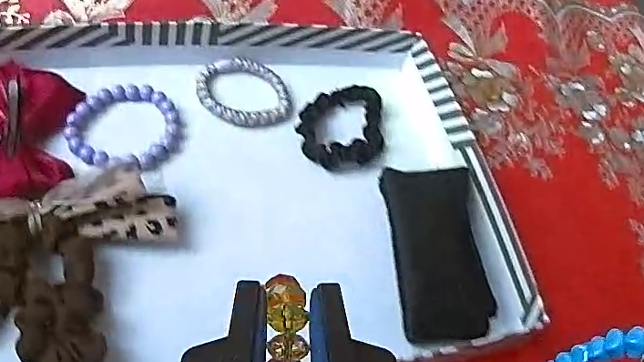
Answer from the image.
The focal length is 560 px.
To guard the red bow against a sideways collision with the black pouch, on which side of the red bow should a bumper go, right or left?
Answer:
Right.
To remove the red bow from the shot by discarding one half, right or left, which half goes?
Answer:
Left.
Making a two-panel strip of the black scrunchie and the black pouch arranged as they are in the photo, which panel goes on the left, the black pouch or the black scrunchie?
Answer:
The black scrunchie.
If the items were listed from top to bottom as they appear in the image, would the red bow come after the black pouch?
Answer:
No.
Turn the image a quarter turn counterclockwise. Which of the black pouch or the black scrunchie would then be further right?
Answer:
The black pouch.
